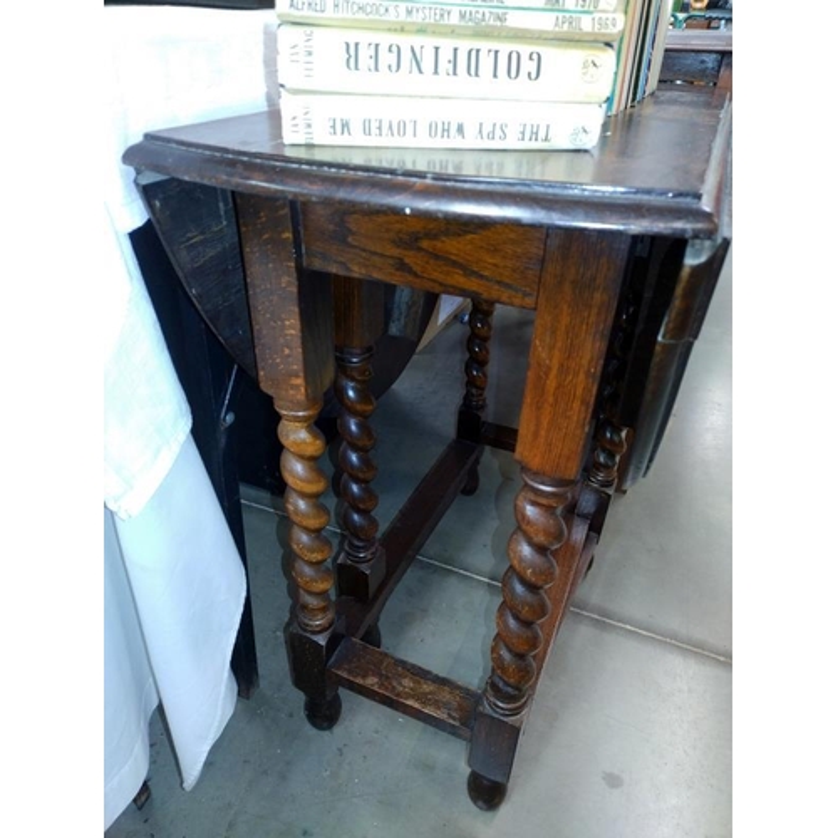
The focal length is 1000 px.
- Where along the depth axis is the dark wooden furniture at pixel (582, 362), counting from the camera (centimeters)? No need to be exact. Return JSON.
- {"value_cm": 100}
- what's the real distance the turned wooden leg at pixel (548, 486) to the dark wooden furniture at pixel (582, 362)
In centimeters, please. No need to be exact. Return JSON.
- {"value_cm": 17}
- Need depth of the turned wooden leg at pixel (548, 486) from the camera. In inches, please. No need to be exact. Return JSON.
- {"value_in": 44}
